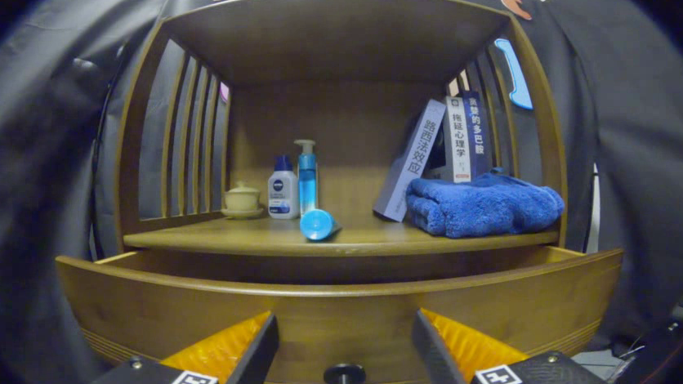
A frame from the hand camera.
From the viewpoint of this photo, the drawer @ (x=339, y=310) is 138 millimetres away.
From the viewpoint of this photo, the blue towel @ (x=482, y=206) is 244 millimetres away.
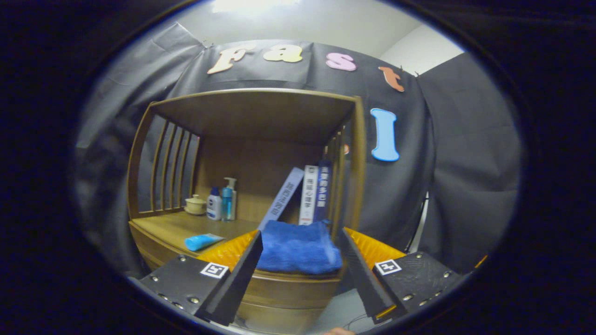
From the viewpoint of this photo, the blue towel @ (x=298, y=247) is 239 millimetres away.
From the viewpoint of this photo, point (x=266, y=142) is 592 millimetres away.
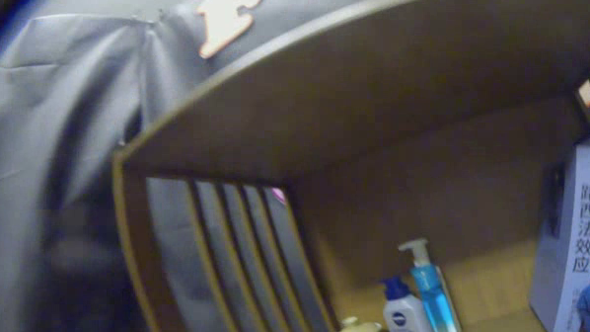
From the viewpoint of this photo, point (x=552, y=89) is 371 millimetres away.
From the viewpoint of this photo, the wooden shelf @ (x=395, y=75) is 321 millimetres away.
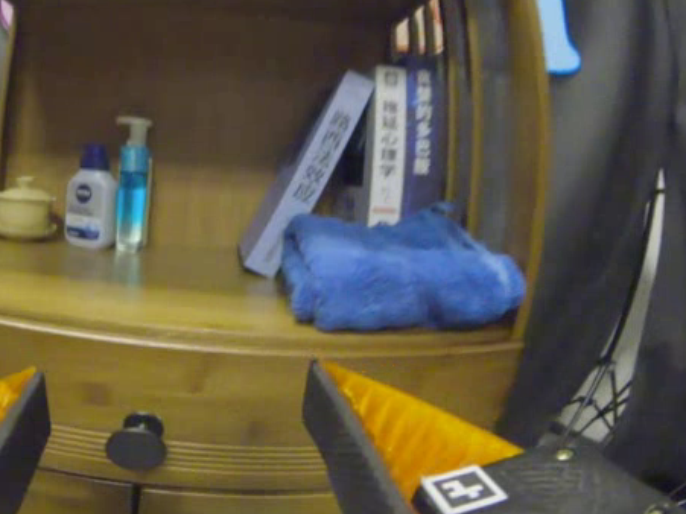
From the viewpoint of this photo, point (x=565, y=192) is 824 millimetres away.
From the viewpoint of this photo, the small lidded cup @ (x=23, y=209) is 489 millimetres away.
